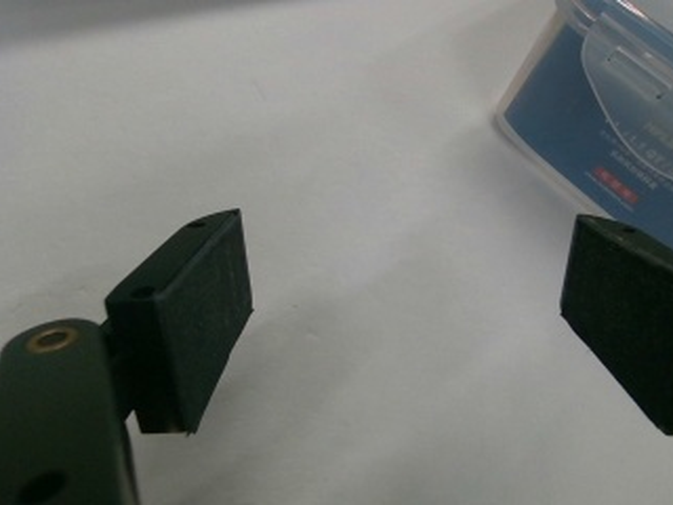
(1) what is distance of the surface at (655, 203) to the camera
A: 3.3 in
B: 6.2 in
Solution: B
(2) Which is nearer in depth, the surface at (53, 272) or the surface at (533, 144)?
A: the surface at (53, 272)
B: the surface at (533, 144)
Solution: A
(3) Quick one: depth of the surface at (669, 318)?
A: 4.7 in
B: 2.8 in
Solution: B
